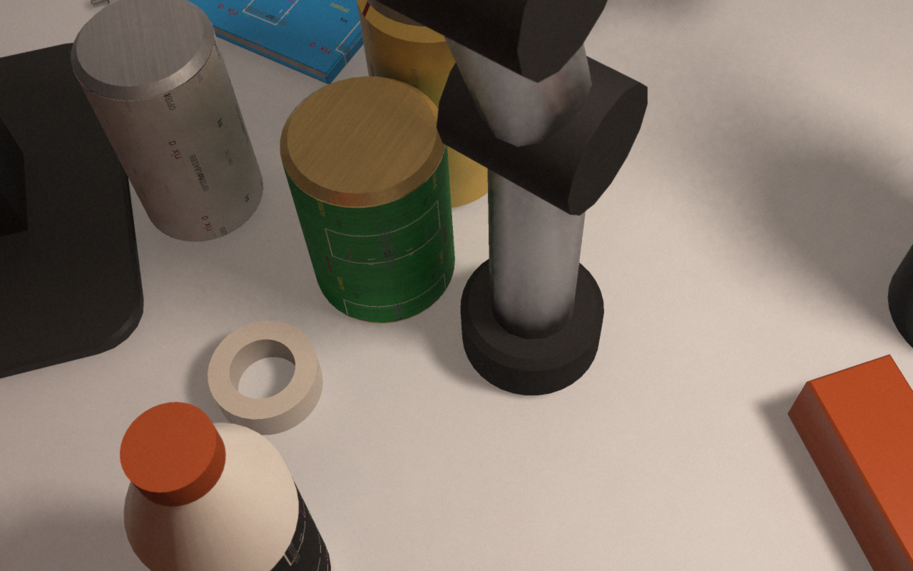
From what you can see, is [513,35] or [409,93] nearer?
[513,35]

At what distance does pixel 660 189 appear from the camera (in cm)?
55.9

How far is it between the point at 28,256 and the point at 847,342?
42.7 cm

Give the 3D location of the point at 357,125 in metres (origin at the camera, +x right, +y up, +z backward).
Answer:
(-0.044, 0.070, -0.448)

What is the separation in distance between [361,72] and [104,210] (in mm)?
172

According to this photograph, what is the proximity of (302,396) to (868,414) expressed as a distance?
25.7 centimetres

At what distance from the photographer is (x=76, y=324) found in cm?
51.7

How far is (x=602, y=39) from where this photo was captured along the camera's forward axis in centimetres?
61.9

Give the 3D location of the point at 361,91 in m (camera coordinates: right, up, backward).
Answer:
(-0.043, 0.088, -0.458)

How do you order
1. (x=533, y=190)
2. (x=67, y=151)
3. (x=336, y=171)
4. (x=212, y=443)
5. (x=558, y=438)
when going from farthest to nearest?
(x=67, y=151), (x=558, y=438), (x=336, y=171), (x=533, y=190), (x=212, y=443)

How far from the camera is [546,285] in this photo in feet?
1.42

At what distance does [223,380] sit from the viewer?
48.7cm

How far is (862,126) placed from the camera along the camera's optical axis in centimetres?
57.7

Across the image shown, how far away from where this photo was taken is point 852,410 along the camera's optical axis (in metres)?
0.45

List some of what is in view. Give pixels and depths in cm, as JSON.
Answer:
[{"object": "bottle", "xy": [212, 497], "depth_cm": 32.6}]

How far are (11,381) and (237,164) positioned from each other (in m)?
0.16

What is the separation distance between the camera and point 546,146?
0.34m

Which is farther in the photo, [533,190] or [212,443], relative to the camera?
[533,190]
